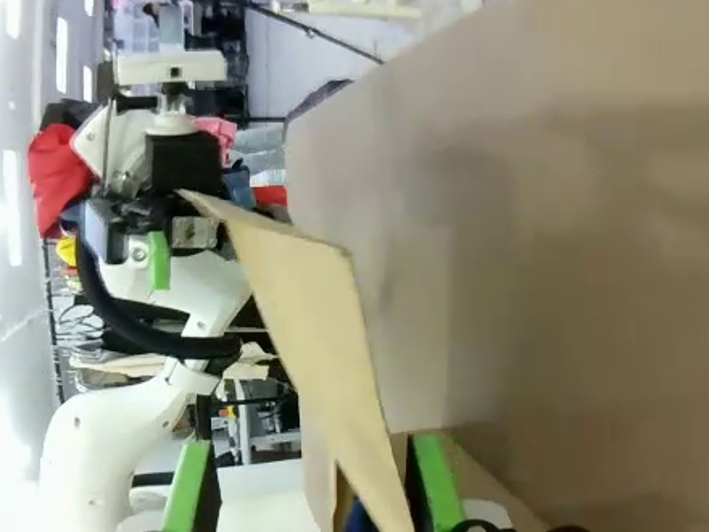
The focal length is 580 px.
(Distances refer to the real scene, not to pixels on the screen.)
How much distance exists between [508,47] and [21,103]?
5986 mm

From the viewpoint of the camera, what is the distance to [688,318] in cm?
19.3

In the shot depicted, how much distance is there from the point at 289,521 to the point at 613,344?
5.464ft

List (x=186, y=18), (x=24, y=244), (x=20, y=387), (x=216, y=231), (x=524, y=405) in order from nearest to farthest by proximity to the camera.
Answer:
(x=524, y=405) → (x=216, y=231) → (x=20, y=387) → (x=24, y=244) → (x=186, y=18)

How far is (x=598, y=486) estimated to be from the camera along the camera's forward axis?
0.245 meters

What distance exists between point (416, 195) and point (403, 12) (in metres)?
2.099

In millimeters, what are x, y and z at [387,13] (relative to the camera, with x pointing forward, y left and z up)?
(2312, -154, 1064)

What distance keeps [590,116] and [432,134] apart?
0.530ft

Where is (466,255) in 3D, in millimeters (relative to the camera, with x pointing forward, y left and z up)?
(361, -70, 7)

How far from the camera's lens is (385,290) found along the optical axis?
19.78 inches

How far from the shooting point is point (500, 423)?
33.3cm

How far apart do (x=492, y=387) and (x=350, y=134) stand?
304 mm

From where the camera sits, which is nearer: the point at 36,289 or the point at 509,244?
the point at 509,244

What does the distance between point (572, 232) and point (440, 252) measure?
143mm

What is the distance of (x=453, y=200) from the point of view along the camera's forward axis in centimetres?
37.0

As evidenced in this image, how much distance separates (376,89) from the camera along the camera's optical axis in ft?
1.553

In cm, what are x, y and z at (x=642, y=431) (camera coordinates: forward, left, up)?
(21.9, -12.2, -6.7)

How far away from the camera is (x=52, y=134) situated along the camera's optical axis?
1.684 meters

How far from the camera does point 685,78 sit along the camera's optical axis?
0.180 m

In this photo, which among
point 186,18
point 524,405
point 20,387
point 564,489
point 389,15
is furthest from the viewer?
point 186,18

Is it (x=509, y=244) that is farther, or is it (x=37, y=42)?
(x=37, y=42)

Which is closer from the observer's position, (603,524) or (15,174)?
(603,524)

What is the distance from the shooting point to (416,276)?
0.436 m
